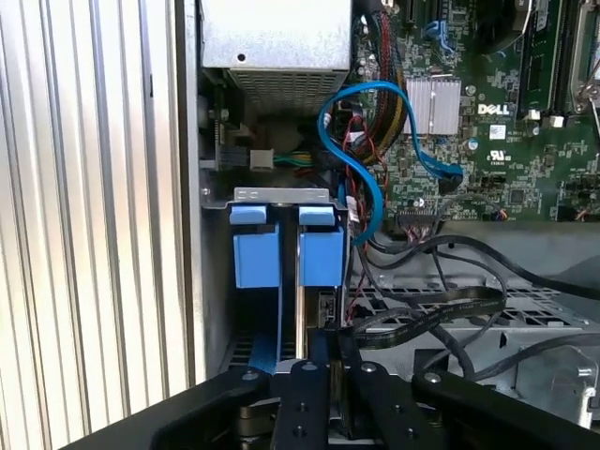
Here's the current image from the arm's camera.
Input: Please verify whether the lens is less than 17 cm from point column 59, row 317. Write 1 for yes and 0 for no.
Output: 0
Input: For point column 240, row 202 and point column 419, row 188, which is farther from the camera?
Output: point column 419, row 188
Input: How much distance lies between point column 367, row 237 and point column 419, row 188, point to point (cm)? Leave out the unit.
Output: 11.5
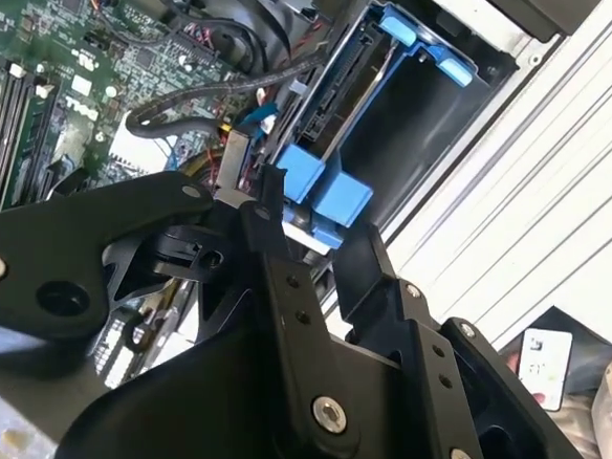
Input: Please verify whether the lens is less than 89 cm from point column 533, row 157. Write 1 for yes and 0 for no.
Output: 1
Input: For point column 437, row 160 and point column 493, row 175, which is farther from the camera?
Output: point column 493, row 175
Input: How much distance lies between point column 369, row 356 and point column 449, row 249, point to point (cm)? Leave out the unit.
Output: 35.0
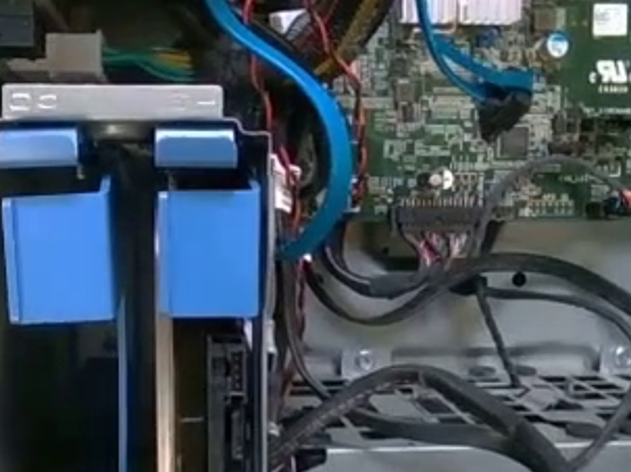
Input: Please verify whether the lens is less than 50 cm from point column 407, row 437. Write 1 for yes and 0 for no.
Output: 1
Input: For point column 473, row 227 and point column 148, row 125, which is farther from the camera?
Output: point column 473, row 227
Input: How much distance lies between point column 496, row 121 and point column 63, row 265, point to point (cm)? Leave out the unit.
Output: 19.6
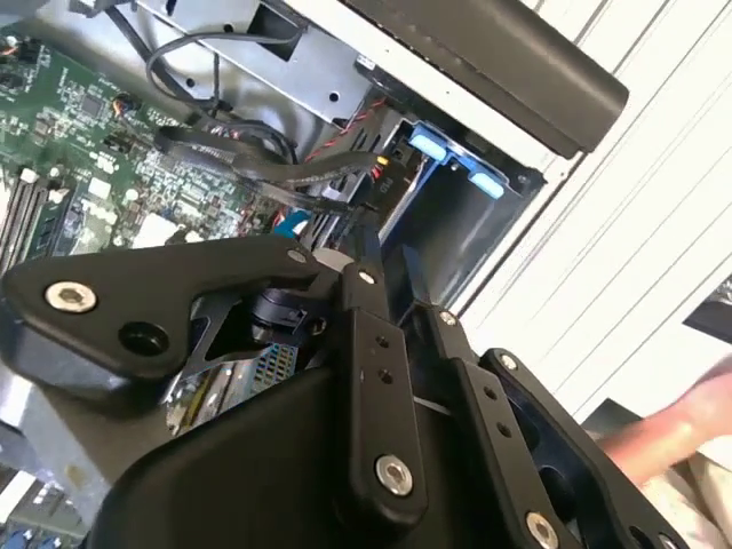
Input: Please verify whether the lens is less than 70 cm from point column 416, row 241. Write 1 for yes and 0 for no.
Output: 1
Input: For point column 494, row 523 and point column 605, row 305, which is farther from the camera?
Output: point column 605, row 305
Input: How much distance lies between point column 89, row 366 and point column 279, row 461, point to point (cm)? Leave out the unit.
Output: 3.0
